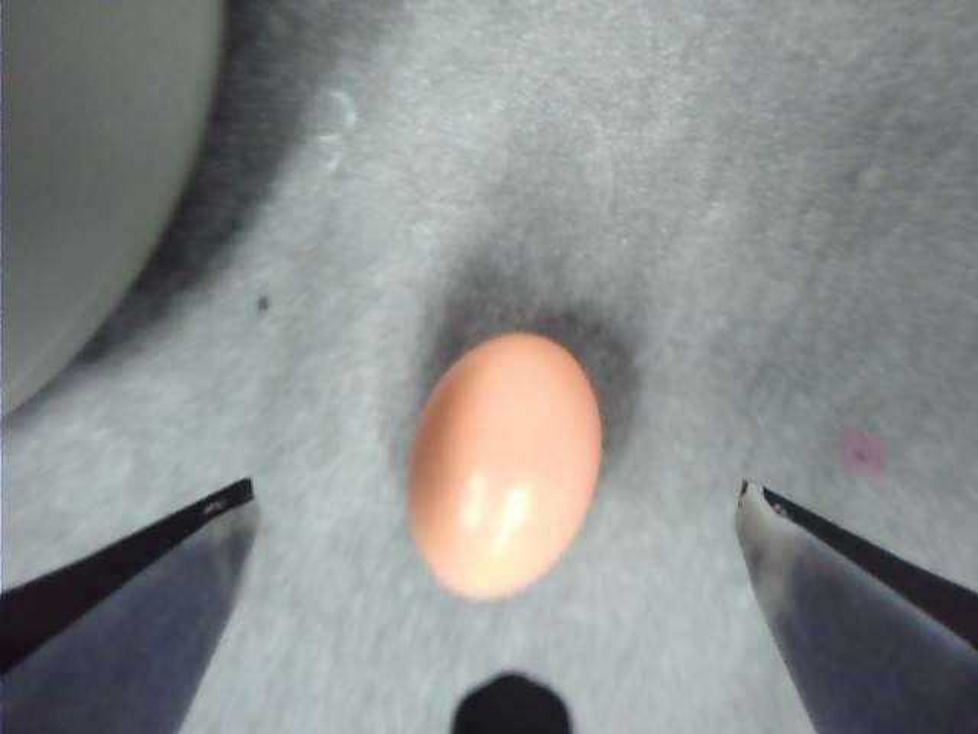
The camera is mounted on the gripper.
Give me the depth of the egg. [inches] 5.8 in
